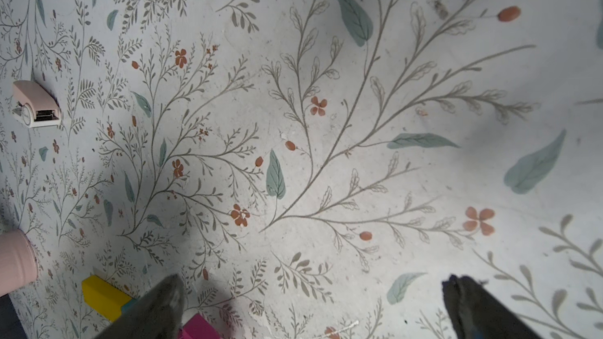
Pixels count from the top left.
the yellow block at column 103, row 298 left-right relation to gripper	left
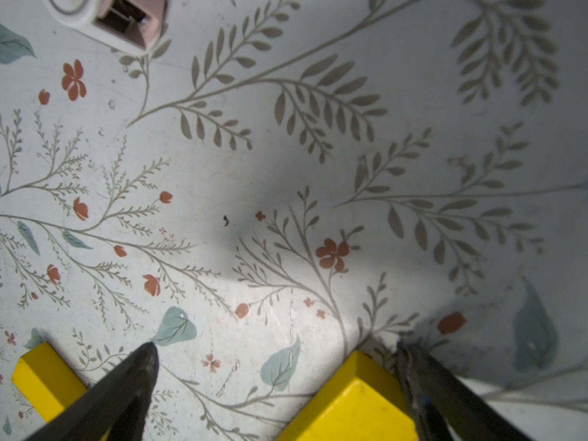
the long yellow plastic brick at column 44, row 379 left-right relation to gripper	left
